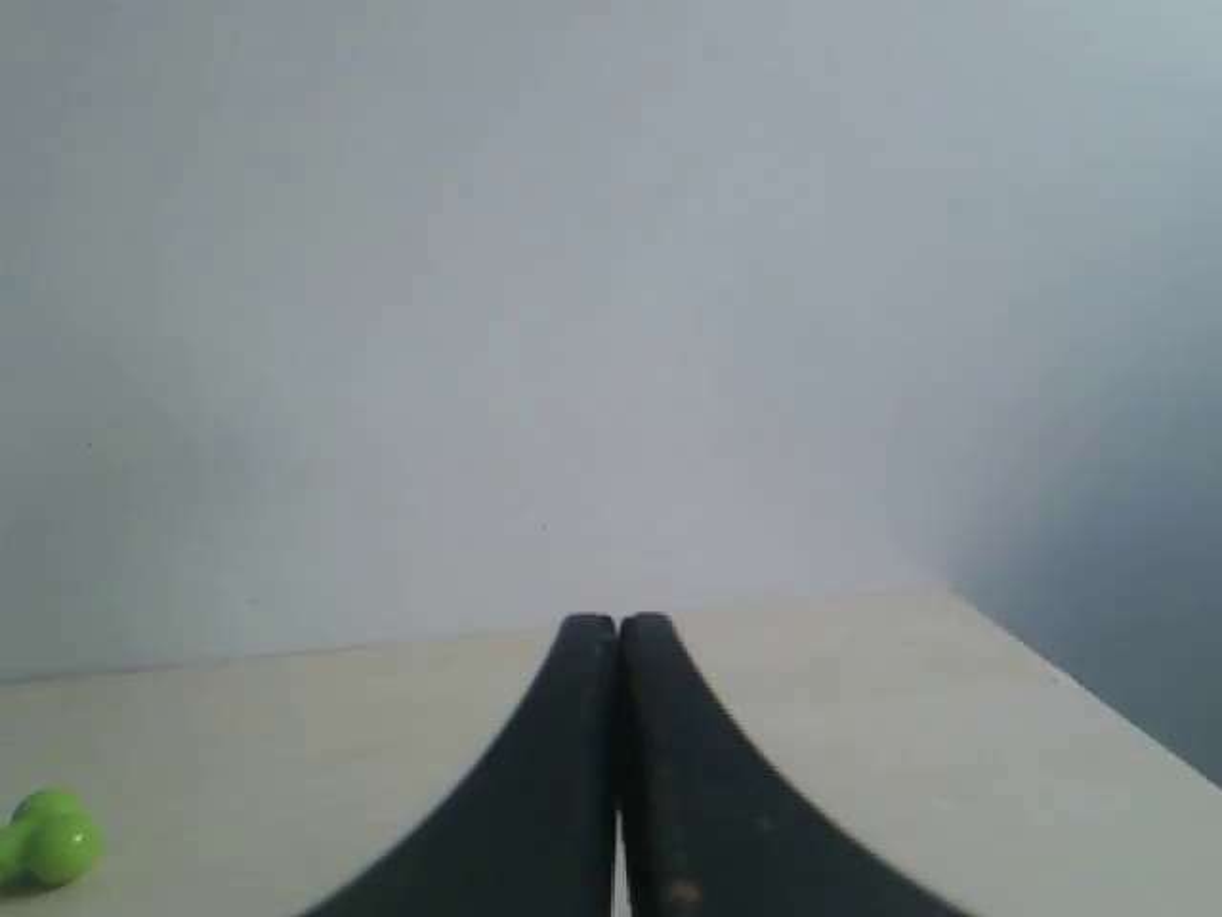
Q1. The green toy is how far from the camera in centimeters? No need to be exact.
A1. around 47 centimeters

